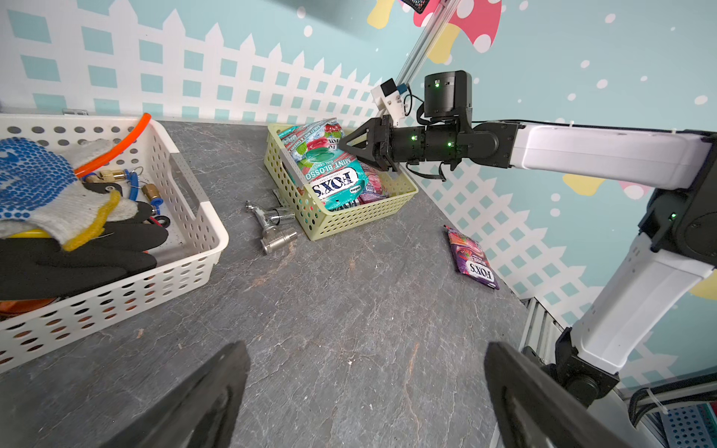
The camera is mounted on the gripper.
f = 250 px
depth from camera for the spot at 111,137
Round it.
0.31 metres
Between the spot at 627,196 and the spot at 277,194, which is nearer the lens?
the spot at 277,194
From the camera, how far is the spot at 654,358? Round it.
0.59 metres
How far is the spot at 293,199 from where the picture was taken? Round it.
0.45 metres
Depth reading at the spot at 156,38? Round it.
0.40 metres
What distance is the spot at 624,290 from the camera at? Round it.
0.35 metres
